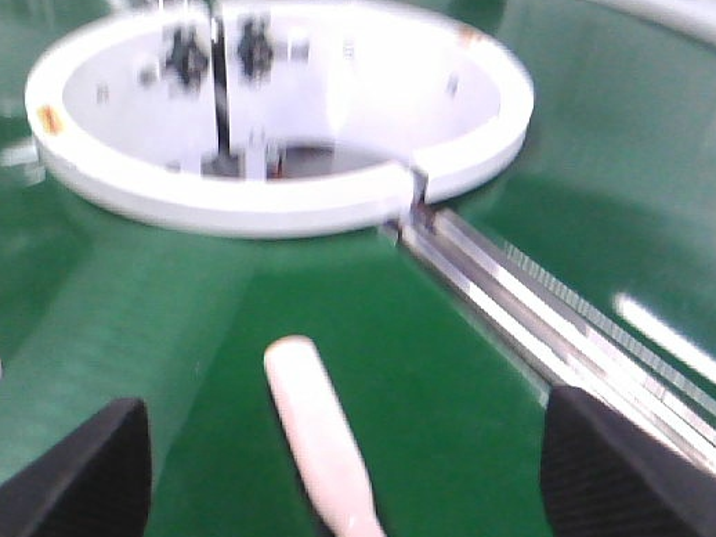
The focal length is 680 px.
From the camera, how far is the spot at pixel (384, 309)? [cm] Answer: 61.8 cm
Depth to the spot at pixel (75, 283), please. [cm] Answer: 61.1 cm
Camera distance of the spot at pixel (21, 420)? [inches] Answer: 19.4 in
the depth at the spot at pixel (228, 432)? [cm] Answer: 49.8 cm
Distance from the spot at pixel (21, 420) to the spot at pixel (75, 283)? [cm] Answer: 15.3 cm
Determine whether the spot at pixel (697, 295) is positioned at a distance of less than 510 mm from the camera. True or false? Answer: false
